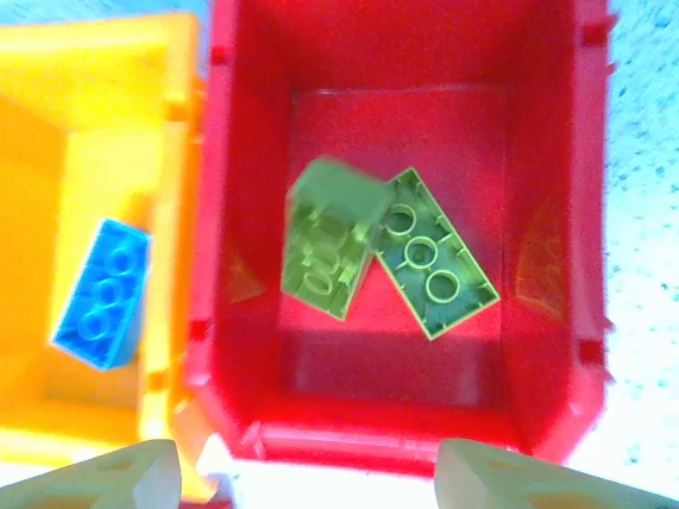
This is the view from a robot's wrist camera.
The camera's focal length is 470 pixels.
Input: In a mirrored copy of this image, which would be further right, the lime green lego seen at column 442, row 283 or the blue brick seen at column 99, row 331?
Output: the blue brick
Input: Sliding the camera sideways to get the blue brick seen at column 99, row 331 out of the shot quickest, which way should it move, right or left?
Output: right
